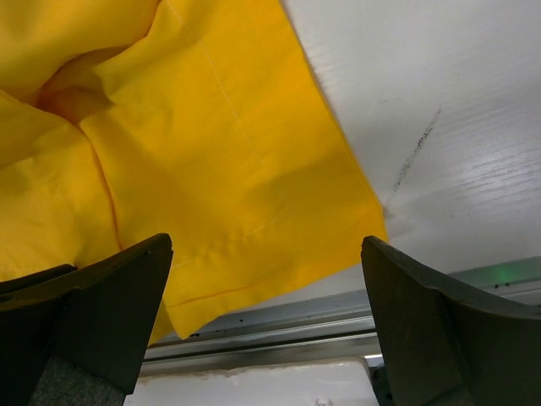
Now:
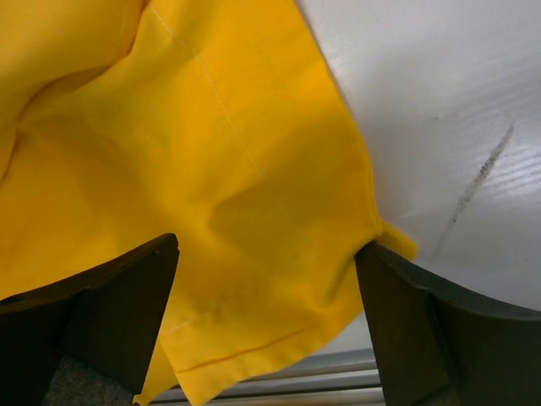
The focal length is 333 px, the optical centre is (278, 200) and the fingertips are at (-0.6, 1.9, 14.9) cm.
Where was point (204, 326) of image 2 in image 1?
[194, 269]
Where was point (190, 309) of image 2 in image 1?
[183, 254]
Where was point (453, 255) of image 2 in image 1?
[398, 212]
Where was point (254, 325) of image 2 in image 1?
[236, 269]
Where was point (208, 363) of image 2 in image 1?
[195, 299]
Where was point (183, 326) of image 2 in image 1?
[175, 268]
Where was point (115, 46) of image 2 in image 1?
[135, 30]
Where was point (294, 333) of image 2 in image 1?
[270, 278]
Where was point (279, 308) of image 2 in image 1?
[258, 257]
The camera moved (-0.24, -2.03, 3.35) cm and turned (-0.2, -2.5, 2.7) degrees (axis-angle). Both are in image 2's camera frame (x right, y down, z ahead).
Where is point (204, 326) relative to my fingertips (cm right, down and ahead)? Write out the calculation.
In image 1: (194, 269)
Lens distortion: small
With the camera's turn undone = (194, 269) rotated by (0.2, 2.5, -2.7) degrees = (213, 271)
Shift in y = 271 - 326 = -55 px
Pixels from centre = 271 - 200 = 71 px
Depth = (focal length * move down - pixels from centre * move ahead) / shift = (333 * (-2.03) - 71 * 3.35) / (-55) = (-675.99 - 237.85) / (-55) = -913.84 / (-55) = 16.6 cm
Right of the camera = (x - centre x) * depth / focal length = (204 - 278) * 16.6 / 333 = -3.7 cm
Down from the camera = (y - centre y) * depth / focal length = (326 - 200) * 16.6 / 333 = 6.3 cm
From the fingertips = (right, down, depth) - fingertips = (-3.7, 6.3, 16.6) - (-0.6, 1.9, 14.9) = (-3.1, 4.4, 1.7) cm
Between the fingers? no
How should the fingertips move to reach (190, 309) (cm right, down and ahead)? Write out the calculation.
In image 1: (183, 254)
Lens distortion: small
With the camera's turn undone = (183, 254) rotated by (0.2, 2.5, -2.7) degrees = (201, 256)
Shift in y = 256 - 309 = -53 px
Pixels from centre = 256 - 200 = 56 px
Depth = (focal length * move down - pixels from centre * move ahead) / shift = (333 * (-2.03) - 56 * 3.35) / (-53) = (-675.99 - 187.6) / (-53) = -863.59 / (-53) = 16.3 cm
Right of the camera = (x - centre x) * depth / focal length = (190 - 278) * 16.3 / 333 = -4.3 cm
Down from the camera = (y - centre y) * depth / focal length = (309 - 200) * 16.3 / 333 = 5.3 cm
From the fingertips = (right, down, depth) - fingertips = (-4.3, 5.3, 16.3) - (-0.6, 1.9, 14.9) = (-3.7, 3.4, 1.4) cm
Between the fingers? no
